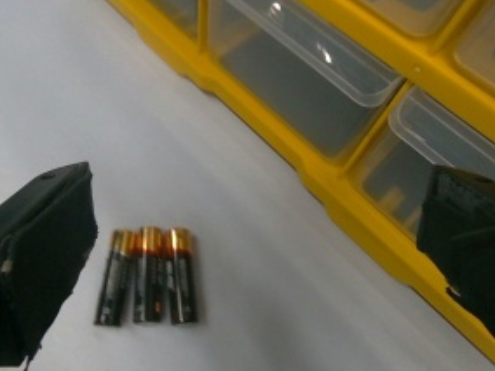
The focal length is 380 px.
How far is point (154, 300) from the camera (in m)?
0.192
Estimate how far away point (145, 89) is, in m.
0.271
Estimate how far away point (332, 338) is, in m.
0.197
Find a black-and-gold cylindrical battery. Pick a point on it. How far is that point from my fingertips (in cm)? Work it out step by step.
Where the fingertips would meet: at (247, 183), depth ≈ 11.2 cm
Black-and-gold cylindrical battery: at (180, 281), depth ≈ 19.6 cm
Ahead = object depth - fingertip depth = 19.6 - 11.2 = 8.4 cm
Right of the fingertips ≈ -2.8 cm
Down from the fingertips ≈ 5.6 cm
Distance = sqrt(ahead^2 + right^2 + down^2) = sqrt(8.4^2 + (-2.8)^2 + 5.6^2) = 10.5 cm
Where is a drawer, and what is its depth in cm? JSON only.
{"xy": [426, 140], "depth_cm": 14.3}
